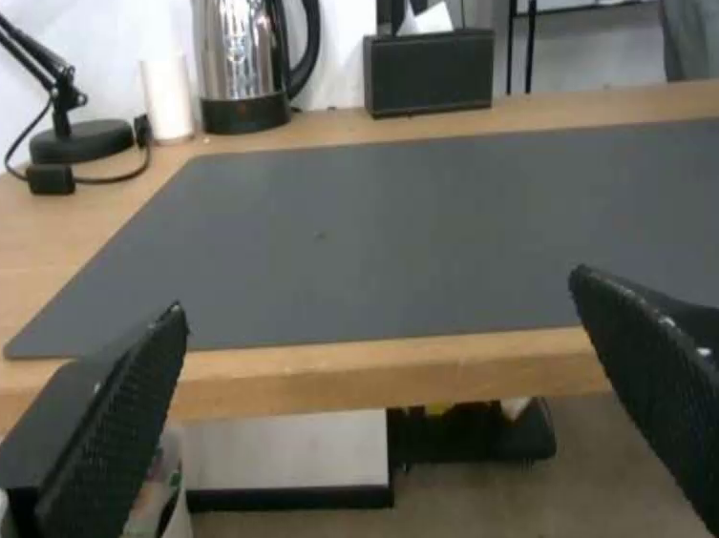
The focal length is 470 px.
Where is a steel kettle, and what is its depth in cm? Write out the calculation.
Pixel: (249, 83)
Opposite edges: (194, 28), (320, 28)
Apparent size = 320 - 194 = 126 px
True size ~ 19.9 cm
Distance from the camera = focal length * true size / apparent size = 470 * 19.9 / 126 = 74.2 cm
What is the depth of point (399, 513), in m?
1.153
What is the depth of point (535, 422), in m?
1.316
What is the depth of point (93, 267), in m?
0.358
